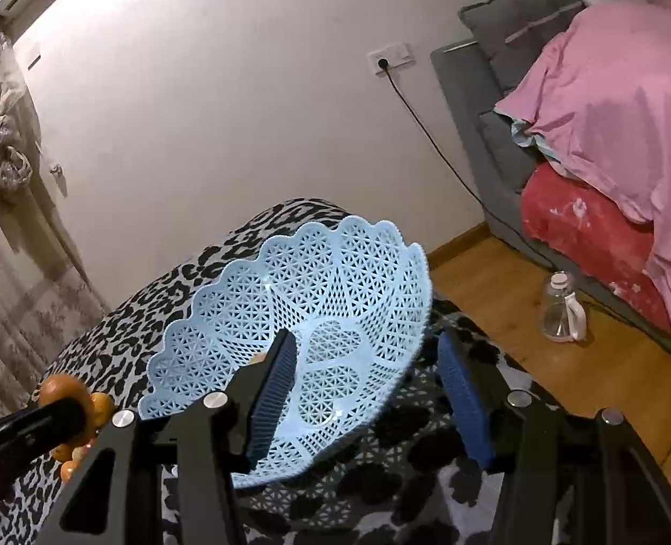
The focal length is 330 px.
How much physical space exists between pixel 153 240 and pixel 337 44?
103.2 centimetres

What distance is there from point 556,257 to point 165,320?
1.160m

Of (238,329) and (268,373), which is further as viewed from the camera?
(238,329)

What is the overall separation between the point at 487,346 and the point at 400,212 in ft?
3.862

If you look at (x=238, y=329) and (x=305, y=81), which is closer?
(x=238, y=329)

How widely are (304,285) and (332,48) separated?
109.4 centimetres

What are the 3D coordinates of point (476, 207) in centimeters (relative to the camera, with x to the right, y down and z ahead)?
(63.4, -29.0, 136.4)

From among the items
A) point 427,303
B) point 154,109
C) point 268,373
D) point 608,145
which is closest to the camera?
point 268,373

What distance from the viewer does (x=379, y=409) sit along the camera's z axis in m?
0.123

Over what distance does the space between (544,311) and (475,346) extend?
0.863 meters

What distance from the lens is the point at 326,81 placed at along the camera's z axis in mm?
1050

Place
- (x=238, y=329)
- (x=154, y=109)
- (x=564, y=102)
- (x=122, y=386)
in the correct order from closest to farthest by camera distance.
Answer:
(x=238, y=329) → (x=122, y=386) → (x=564, y=102) → (x=154, y=109)

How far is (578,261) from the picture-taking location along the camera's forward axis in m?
0.832

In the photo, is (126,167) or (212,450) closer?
(212,450)

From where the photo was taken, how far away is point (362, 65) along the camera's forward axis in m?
1.045

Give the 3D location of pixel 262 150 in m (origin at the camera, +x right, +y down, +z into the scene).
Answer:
(-0.271, -0.438, 1.115)

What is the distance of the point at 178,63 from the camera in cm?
91.1

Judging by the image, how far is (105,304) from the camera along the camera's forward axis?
48.41 inches

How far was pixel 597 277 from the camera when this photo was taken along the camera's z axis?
76.7cm

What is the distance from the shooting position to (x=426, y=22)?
0.995 m

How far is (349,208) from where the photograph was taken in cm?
126.5

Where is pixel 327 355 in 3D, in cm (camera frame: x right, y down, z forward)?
(-0.6, 5.9, 22.8)

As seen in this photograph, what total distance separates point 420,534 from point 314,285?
207mm
